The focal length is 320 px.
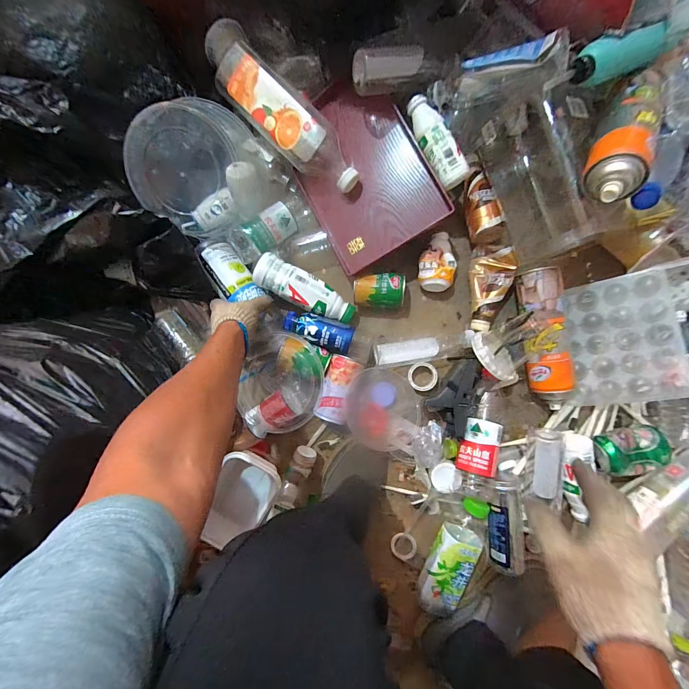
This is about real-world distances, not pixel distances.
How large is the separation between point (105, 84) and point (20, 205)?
22.7 cm

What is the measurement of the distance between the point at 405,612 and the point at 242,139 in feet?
2.91

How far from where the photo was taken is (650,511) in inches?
19.52

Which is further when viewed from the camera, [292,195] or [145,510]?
[292,195]

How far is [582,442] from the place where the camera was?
538 millimetres

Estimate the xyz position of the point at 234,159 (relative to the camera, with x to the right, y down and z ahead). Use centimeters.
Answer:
(-17.3, -29.2, 51.3)

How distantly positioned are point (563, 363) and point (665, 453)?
8.59 inches

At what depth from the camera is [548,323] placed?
0.53m

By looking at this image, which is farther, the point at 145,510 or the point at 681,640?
the point at 681,640

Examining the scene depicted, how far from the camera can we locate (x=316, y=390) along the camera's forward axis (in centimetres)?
56.2

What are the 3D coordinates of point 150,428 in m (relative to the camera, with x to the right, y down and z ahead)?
(-0.173, 0.075, 0.288)

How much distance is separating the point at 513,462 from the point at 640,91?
22.32 inches

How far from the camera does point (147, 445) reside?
0.28 m

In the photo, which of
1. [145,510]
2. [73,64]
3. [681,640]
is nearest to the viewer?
[145,510]

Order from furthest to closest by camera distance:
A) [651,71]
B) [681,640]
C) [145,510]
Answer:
[681,640] > [651,71] > [145,510]

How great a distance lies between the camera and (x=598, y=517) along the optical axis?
0.981 ft

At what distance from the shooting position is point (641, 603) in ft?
0.84

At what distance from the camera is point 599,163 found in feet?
1.30

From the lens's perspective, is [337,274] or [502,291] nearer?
[502,291]

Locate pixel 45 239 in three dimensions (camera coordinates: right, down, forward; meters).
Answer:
(-0.469, -0.165, 0.511)

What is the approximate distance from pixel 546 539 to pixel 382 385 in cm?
34.5

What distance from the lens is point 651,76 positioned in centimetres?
42.0

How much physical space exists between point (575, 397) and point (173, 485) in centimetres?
63.7
